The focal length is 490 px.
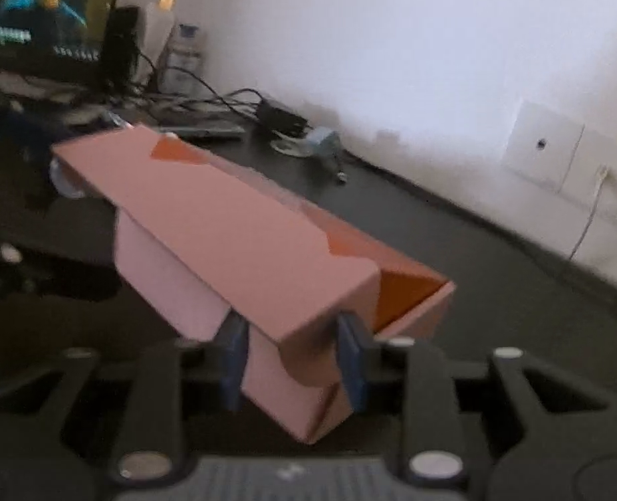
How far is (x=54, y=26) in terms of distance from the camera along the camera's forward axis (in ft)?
2.169

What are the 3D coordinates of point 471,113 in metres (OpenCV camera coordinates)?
(0.211, -0.171, 0.589)

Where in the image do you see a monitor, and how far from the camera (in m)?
(25, 4), 0.635 m

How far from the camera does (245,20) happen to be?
0.753m

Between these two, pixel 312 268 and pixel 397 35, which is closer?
pixel 312 268

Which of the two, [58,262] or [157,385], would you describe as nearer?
[157,385]

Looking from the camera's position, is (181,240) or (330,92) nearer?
(181,240)

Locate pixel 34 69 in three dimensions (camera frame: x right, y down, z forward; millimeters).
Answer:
(-452, -291, 679)

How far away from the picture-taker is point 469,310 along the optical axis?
14.75 inches

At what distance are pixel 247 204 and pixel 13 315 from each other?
0.150 m

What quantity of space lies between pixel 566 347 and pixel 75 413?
1.259 ft

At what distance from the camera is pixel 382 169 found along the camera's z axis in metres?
0.631

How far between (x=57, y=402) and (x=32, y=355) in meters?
0.174

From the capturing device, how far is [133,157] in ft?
0.709

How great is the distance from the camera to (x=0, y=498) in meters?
0.046

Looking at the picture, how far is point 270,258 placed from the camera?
0.514 ft

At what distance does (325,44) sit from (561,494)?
28.23 inches

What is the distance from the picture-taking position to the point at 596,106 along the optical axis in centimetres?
49.6
